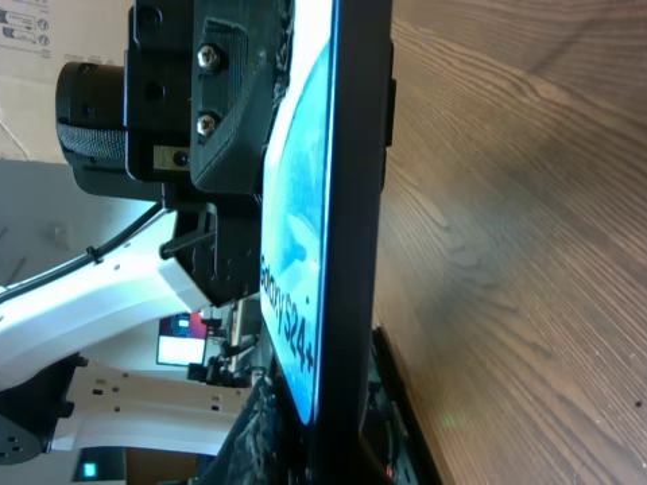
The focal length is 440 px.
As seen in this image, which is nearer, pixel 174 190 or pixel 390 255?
pixel 174 190

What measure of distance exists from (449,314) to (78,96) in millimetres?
378

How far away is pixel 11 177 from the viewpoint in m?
4.138

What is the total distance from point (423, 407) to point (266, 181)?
0.440 meters

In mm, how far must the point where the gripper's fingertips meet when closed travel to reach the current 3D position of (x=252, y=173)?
70

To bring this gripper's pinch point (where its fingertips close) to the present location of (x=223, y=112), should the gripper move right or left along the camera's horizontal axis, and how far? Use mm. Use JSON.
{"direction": "left", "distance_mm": 28}

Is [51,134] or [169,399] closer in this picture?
[169,399]

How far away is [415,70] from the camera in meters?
0.580

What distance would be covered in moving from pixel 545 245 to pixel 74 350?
0.360m

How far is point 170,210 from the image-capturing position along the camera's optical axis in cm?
29.4

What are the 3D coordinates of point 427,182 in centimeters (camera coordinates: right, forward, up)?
(12.3, 52.1, 7.1)

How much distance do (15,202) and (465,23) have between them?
501.4 cm

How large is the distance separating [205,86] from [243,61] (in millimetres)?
17

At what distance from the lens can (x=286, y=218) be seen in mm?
85

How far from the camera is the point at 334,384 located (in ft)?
0.200

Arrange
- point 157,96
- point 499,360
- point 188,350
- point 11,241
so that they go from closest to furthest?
point 157,96 < point 499,360 < point 188,350 < point 11,241

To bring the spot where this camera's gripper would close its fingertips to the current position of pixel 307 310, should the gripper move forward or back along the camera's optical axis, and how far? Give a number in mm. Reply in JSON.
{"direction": "back", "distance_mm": 28}

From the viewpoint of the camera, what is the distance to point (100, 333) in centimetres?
30.6

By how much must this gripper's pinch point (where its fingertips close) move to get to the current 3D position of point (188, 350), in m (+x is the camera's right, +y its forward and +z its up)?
(-1.045, 3.257, -0.805)

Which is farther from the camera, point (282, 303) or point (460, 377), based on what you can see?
point (460, 377)

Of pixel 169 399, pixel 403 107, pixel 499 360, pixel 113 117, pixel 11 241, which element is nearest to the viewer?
pixel 113 117

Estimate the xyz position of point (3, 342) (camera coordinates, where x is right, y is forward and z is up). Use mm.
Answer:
(-227, 301, -71)

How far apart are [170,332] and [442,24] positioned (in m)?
3.208

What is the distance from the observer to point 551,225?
33.1cm

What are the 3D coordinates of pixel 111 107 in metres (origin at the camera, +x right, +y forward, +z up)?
(-0.103, 0.209, 0.066)

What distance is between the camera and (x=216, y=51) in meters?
0.132

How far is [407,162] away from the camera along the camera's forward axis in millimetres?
579
